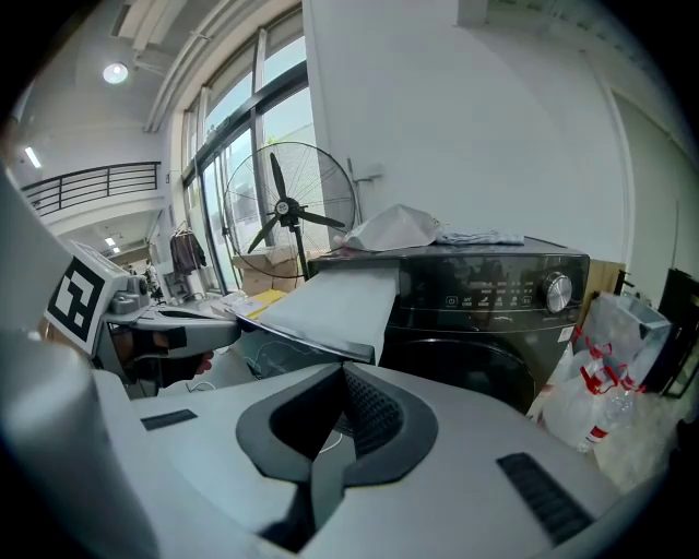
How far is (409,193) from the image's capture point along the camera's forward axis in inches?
32.69

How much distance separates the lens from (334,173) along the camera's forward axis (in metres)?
0.81

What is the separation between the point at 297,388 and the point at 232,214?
8.322 ft

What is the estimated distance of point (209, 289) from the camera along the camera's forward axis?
9.316 ft

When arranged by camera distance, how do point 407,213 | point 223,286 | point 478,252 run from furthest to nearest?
point 223,286
point 407,213
point 478,252

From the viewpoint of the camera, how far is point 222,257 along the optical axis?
227.3 centimetres

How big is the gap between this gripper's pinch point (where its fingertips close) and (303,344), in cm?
4.1

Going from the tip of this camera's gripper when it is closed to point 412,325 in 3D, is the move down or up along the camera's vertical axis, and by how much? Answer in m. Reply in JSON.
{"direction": "down", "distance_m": 0.025}

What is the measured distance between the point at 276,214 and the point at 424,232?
774mm

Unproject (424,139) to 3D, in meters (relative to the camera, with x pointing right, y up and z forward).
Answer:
(0.419, 0.784, 0.686)

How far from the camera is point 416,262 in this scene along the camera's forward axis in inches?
9.88

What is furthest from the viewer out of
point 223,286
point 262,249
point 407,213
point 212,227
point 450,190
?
point 223,286

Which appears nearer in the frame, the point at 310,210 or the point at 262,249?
the point at 310,210

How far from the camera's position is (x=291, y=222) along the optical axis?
2.859 feet

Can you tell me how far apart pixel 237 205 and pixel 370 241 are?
227.5 cm

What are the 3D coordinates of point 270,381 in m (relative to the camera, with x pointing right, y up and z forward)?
(-0.041, -0.053, 0.076)

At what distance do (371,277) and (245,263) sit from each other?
133.3cm

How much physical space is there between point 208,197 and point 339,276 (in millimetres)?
3095

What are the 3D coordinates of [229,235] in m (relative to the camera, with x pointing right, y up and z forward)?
(-1.595, 0.641, 1.922)

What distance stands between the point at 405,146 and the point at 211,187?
9.081 ft

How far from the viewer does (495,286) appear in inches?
8.12

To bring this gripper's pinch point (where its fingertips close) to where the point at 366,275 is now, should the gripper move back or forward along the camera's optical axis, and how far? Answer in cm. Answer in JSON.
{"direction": "forward", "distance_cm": 19.4}

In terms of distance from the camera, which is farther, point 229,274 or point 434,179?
point 229,274

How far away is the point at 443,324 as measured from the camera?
0.838ft

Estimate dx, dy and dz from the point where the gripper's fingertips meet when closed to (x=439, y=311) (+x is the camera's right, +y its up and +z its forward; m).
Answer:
(0.160, 0.004, 0.146)

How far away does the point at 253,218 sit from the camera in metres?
1.74

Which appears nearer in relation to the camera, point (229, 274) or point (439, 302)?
point (439, 302)
